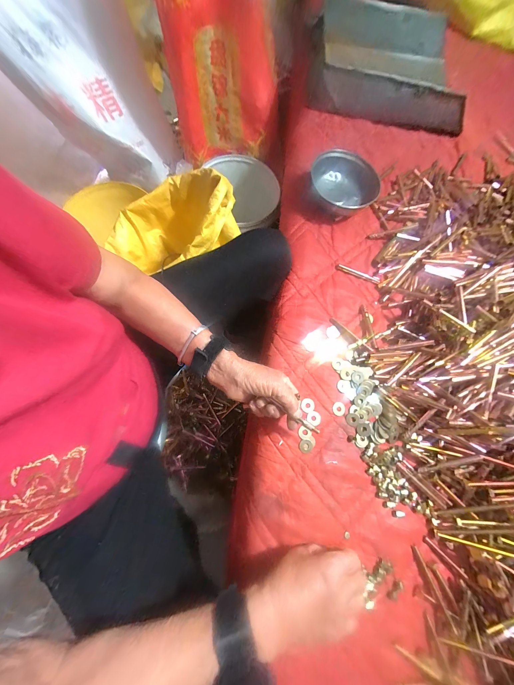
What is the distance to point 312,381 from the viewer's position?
1.321ft

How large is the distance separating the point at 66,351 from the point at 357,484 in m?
0.42

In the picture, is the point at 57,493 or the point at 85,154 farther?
the point at 85,154

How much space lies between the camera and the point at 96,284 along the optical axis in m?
0.28

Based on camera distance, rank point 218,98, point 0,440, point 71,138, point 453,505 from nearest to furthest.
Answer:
point 0,440
point 453,505
point 218,98
point 71,138

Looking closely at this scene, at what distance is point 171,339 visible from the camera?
0.33 meters

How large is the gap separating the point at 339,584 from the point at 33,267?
1.471ft

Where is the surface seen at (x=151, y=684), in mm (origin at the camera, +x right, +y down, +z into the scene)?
(-90, 293, 200)

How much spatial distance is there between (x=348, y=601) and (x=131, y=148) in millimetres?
1160

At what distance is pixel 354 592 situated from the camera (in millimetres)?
277

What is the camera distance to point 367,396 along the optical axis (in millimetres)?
398

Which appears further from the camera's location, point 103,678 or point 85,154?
point 85,154

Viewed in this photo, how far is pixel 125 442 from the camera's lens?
318 millimetres

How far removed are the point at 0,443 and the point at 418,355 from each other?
0.54 m

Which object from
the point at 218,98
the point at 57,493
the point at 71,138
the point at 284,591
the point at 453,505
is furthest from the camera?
the point at 71,138

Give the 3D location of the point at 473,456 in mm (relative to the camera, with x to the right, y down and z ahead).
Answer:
(330, 174, 357)

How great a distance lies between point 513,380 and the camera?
35.7 centimetres

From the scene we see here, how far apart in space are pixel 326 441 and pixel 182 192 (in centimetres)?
64.8

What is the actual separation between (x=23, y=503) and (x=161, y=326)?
209 millimetres

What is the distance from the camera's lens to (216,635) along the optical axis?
0.23 m

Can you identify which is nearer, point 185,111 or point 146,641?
point 146,641

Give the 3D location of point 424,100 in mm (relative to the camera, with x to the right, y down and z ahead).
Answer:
(377, -545, 526)

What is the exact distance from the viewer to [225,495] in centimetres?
72.0
